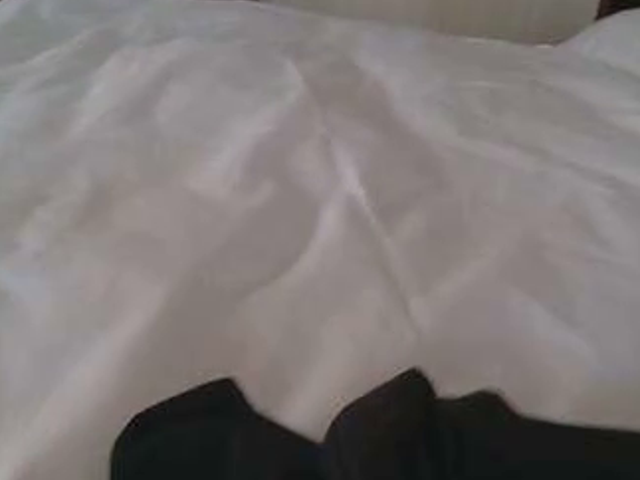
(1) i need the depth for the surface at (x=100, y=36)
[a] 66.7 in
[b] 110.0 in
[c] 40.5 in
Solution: c
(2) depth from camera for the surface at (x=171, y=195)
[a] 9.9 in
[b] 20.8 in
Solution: b
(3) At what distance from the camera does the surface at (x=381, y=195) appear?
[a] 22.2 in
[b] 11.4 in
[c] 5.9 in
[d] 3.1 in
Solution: a
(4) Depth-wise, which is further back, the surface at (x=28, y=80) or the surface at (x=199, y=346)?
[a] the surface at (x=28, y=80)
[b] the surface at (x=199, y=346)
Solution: a
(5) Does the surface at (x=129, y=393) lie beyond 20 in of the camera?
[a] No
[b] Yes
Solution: a
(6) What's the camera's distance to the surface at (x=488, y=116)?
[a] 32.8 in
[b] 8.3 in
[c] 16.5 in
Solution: a
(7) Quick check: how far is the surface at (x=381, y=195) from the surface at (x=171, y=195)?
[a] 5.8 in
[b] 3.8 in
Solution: a
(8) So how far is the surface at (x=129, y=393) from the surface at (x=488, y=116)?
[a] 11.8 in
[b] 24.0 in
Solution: b
